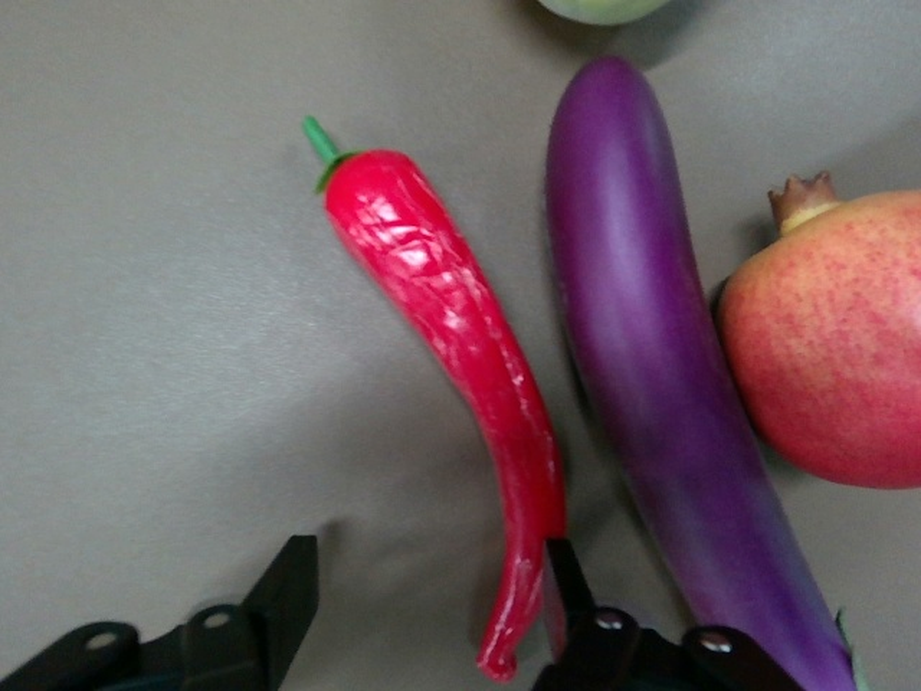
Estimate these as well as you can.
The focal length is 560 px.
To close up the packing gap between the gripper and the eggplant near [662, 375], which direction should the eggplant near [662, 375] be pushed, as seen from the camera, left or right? left
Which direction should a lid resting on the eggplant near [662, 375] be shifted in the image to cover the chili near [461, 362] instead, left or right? left
